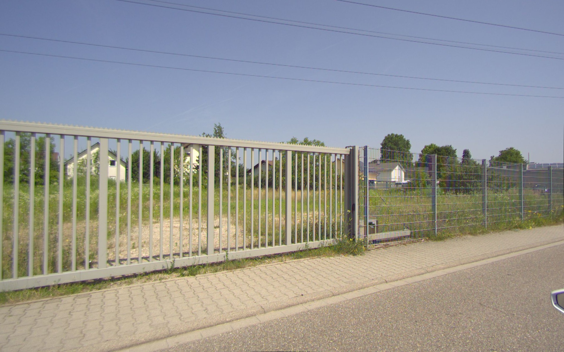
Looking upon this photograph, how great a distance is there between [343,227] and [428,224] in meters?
2.68

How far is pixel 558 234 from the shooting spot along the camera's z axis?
792 centimetres

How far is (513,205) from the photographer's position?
984 cm

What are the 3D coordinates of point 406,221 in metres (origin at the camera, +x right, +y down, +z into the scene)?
(3.13, 1.08, 7.42)

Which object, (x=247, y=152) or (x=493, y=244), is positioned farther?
(x=493, y=244)

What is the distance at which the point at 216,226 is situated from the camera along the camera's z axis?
8.99m

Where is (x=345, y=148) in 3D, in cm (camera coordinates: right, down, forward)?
(134, -62, 628)

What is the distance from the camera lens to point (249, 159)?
514 cm

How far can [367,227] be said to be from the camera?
259 inches

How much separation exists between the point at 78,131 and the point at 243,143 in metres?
2.36

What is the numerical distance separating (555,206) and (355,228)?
1080 cm

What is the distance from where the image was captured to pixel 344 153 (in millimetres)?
6259

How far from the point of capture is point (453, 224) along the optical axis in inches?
319

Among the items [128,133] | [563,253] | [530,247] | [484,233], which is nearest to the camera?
[128,133]

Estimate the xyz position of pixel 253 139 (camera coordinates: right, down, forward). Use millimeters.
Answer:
(-545, -656, 5149)

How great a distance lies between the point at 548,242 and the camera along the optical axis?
23.2ft

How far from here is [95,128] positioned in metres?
3.90

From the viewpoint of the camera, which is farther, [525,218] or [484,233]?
[525,218]

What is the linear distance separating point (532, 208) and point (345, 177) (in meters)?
9.35

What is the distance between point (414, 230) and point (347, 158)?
280 cm

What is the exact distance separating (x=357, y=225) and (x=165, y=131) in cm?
429

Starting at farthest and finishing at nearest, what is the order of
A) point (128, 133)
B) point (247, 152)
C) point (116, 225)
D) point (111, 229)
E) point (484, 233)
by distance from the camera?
point (116, 225) → point (111, 229) → point (484, 233) → point (247, 152) → point (128, 133)

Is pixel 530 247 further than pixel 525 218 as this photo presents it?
No
